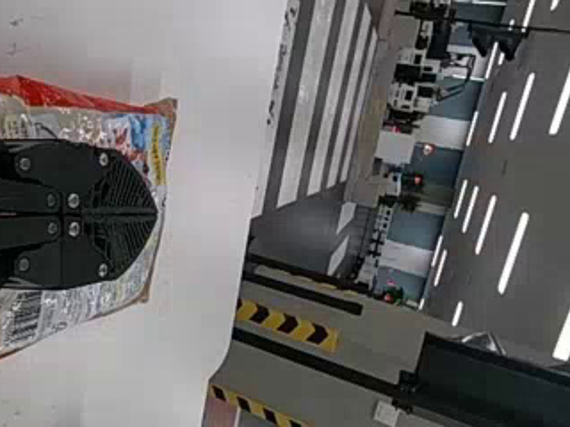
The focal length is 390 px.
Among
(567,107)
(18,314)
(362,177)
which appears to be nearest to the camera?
(18,314)

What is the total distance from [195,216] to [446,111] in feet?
48.591

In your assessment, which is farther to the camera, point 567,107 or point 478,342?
point 567,107

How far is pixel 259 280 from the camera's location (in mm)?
2386

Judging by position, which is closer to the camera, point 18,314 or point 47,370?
point 18,314

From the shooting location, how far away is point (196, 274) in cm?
47.2

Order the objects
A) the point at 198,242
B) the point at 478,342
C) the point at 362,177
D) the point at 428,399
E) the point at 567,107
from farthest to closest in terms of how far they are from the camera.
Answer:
the point at 362,177 > the point at 567,107 > the point at 478,342 > the point at 428,399 > the point at 198,242

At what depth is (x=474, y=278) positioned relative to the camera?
7.787 meters

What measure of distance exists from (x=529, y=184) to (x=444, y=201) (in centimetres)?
806.2

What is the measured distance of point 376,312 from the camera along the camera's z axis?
9.009 feet

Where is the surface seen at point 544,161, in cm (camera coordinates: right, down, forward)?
(367.1, -74.8, 558.0)

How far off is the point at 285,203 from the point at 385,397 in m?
1.792

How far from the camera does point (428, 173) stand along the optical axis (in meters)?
13.904

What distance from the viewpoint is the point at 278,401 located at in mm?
2416

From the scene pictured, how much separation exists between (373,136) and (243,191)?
7.054 m

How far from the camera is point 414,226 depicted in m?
14.162

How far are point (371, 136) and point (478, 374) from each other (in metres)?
6.145

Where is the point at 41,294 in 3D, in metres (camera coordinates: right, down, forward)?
(-0.136, 0.045, 0.210)

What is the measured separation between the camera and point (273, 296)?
255.7 centimetres

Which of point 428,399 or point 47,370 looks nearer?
point 47,370

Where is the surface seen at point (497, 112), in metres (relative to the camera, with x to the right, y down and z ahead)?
(5.286, -2.512, 9.756)

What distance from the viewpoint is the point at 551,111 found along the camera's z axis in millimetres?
5794

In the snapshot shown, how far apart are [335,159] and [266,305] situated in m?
3.015
